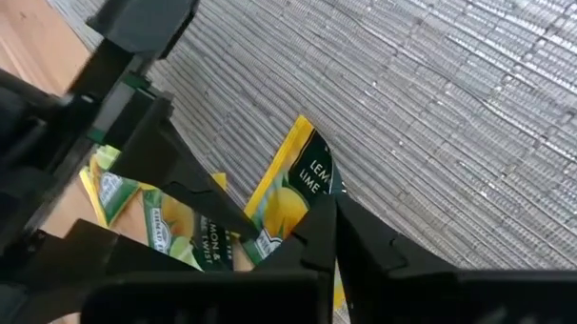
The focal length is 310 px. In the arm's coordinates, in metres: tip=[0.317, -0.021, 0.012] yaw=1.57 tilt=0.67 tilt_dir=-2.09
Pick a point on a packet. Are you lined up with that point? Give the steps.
Packet: pixel (302, 195)
Going straight down, the gripper lands at: (361, 197)
Error right in the image ≈ -0.028 m
Error up in the image ≈ -0.001 m
Image right, in the arm's axes = (cos(yaw), sin(yaw)) = (cos(1.57), sin(1.57)) = (0.001, 1.000)
Image up, in the arm's axes = (-sin(yaw), cos(yaw)) = (-1.000, 0.001)
Move = error right * image right + error up * image up = -0.028 * (0.001, 1.000) + (-0.001) * (-1.000, 0.001) = (0.001, -0.028) m
Target = tip + move = (0.317, -0.021) + (0.001, -0.028) = (0.318, -0.049) m
Distance to move = sqrt(0.001^2 + (-0.028)^2) = 0.028 m
Lined up (within 0.02 m)? 0.028 >= 0.02, so no
